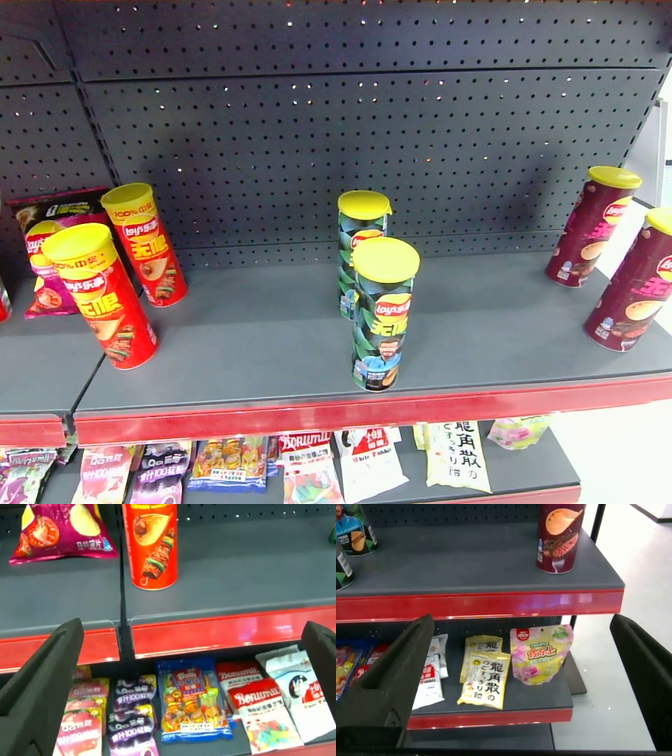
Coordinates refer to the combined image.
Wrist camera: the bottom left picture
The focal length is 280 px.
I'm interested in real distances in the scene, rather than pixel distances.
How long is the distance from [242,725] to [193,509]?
48.9 cm

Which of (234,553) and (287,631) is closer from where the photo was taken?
(287,631)

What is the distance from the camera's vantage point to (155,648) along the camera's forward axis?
33.4 centimetres

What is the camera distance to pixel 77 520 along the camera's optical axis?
0.431 meters

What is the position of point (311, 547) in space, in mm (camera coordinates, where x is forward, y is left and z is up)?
(488, -247, 140)

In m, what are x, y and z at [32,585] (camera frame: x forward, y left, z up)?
(0.412, 0.193, 0.063)

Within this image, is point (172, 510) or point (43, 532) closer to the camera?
point (172, 510)

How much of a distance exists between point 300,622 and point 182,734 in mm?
392

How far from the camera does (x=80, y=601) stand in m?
0.370

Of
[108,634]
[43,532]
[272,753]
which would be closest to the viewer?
[108,634]

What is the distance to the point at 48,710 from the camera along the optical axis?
94mm

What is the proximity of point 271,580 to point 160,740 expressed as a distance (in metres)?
0.429

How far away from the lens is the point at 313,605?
0.347 meters

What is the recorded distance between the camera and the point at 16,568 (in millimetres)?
456

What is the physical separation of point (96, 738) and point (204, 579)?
43.1 centimetres

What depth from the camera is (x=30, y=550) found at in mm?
447

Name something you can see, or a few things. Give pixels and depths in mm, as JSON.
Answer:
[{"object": "red can", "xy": [149, 534], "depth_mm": 340}]

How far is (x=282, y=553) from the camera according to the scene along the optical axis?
1.546 feet
